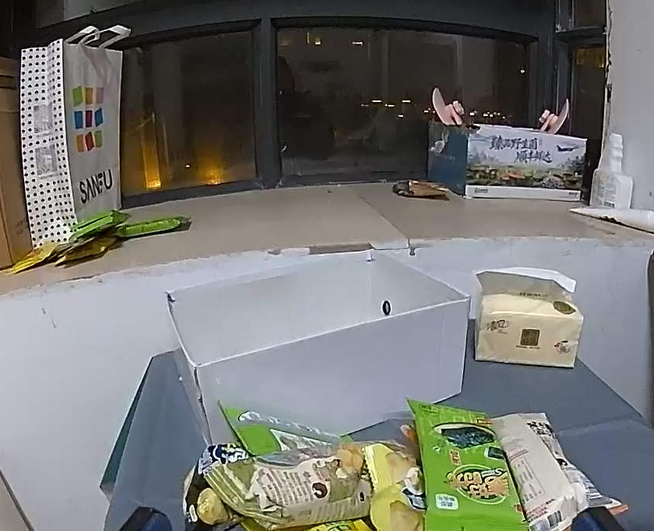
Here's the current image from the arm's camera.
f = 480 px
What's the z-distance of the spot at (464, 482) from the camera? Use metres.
0.304 metres.
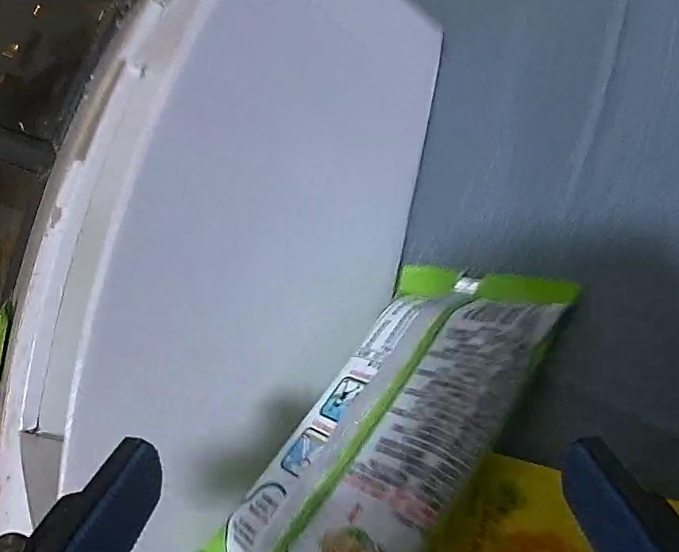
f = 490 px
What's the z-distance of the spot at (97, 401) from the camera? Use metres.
0.131 metres.
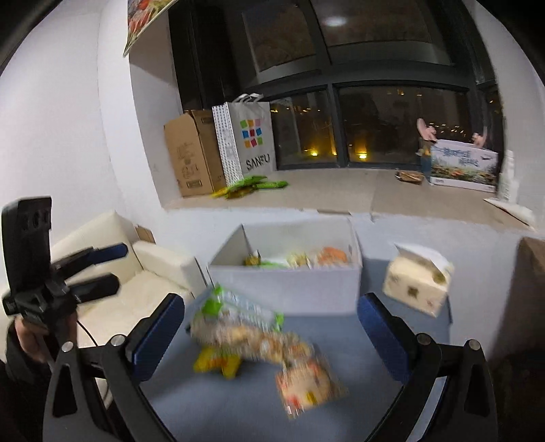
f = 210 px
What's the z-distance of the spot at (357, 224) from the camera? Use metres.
0.490 metres.
